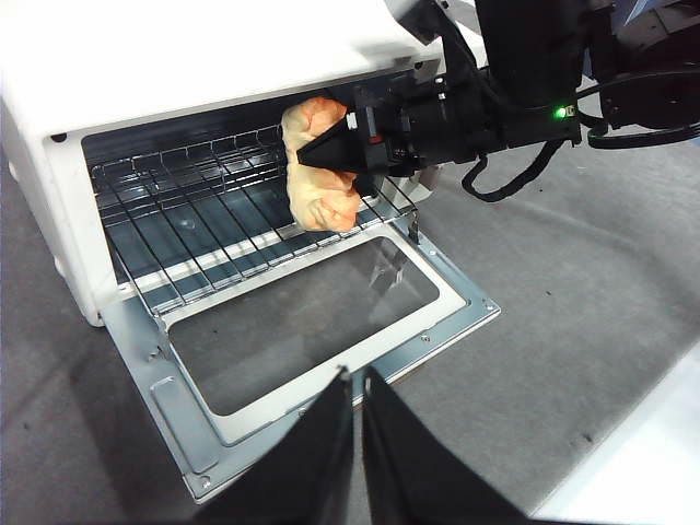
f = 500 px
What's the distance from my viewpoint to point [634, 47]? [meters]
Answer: roughly 0.275 metres
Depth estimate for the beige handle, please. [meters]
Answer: beige handle not visible
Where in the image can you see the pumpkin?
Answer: no pumpkin in this image
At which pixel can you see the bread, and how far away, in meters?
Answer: [319, 181], 0.385 metres
